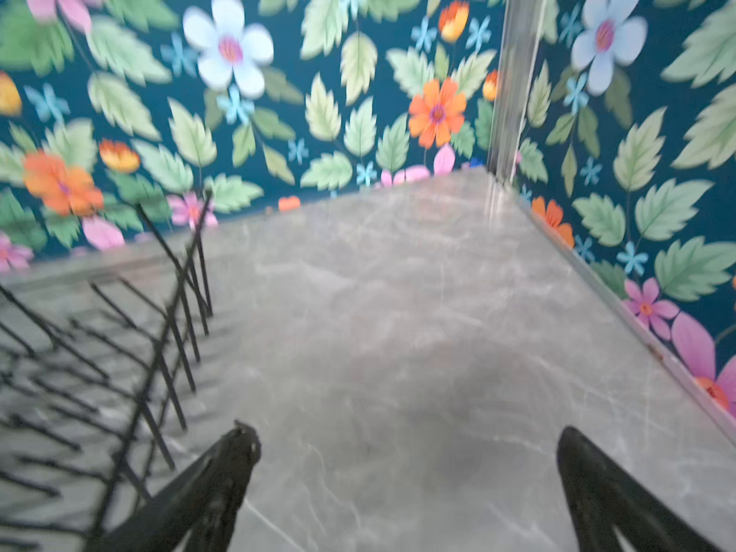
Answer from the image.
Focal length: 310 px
Q: Guess how far the surface at (215, 536) is from the lens. A rough figure will do. Reply in plain English.
A: The surface at (215, 536) lies at roughly 3 inches from the camera.
Q: From where this photo was taken, how far away is the surface at (677, 274)? A rough figure will do. Reply in plain English.
A: The depth of the surface at (677, 274) is 10 inches.
Q: Let me know the depth of the surface at (301, 290). A rough figure will do. Reply in plain English.
A: The z-distance from the camera to the surface at (301, 290) is 14 inches.
Q: Can you tell how much farther the camera is from the surface at (485, 235) than from the surface at (468, 474)? A rough figure will do. Reply in plain English.
A: The depth offset of the surface at (485, 235) relative to the surface at (468, 474) is 6 inches.
Q: The surface at (301, 330) closer than 6 inches to the lens? Yes or no?
A: No
Q: What's the camera depth reading for the surface at (706, 132)? A rough figure will do. Reply in plain English.
A: The z-distance from the camera to the surface at (706, 132) is 8 inches.
